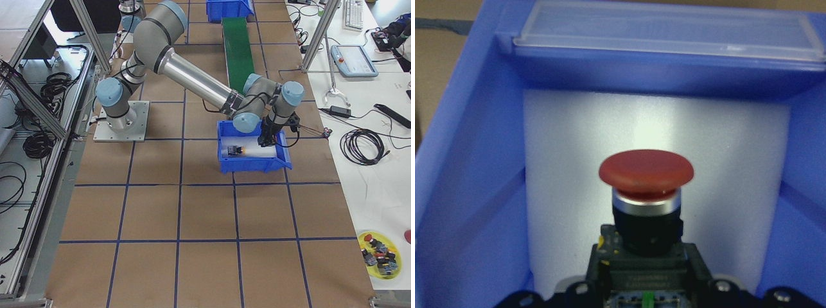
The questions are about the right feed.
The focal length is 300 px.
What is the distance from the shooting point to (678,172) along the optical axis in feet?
0.43

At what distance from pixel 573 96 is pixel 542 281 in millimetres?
141

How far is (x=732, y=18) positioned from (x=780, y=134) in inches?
3.29

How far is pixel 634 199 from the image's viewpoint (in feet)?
0.42

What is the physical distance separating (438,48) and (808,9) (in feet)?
0.86

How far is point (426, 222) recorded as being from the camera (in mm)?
104

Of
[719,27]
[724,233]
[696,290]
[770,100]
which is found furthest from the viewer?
[724,233]

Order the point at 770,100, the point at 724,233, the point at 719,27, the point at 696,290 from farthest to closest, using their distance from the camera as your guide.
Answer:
the point at 724,233 → the point at 770,100 → the point at 719,27 → the point at 696,290

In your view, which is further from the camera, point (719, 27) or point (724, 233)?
point (724, 233)

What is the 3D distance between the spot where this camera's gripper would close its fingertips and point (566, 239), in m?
0.08

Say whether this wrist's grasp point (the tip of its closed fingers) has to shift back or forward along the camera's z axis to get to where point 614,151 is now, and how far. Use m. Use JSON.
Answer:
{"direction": "forward", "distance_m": 0.041}

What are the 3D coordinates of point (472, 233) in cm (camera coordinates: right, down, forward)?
(-6.9, 3.6, 13.7)

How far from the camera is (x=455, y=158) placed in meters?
0.12

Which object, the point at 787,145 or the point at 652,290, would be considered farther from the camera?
the point at 787,145

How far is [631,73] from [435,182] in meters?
0.11

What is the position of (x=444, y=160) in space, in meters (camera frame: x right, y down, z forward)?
(-0.067, 0.002, 0.113)

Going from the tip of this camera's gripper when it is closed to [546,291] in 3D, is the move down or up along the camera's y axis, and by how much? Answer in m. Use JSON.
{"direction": "down", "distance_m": 0.048}

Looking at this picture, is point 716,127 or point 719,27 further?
point 716,127

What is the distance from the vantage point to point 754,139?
198mm

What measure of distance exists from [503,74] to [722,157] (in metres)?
0.14

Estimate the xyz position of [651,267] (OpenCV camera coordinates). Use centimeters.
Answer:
(1.3, 5.0, 13.2)

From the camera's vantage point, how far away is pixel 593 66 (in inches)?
6.30

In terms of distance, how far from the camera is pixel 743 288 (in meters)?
0.11

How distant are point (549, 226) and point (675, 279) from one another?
0.11m

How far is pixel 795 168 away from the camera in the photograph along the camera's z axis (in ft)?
0.62

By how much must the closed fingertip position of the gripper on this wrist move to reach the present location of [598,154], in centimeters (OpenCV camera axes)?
(-2.8, -5.7, 4.2)

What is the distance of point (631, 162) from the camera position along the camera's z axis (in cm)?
14.1
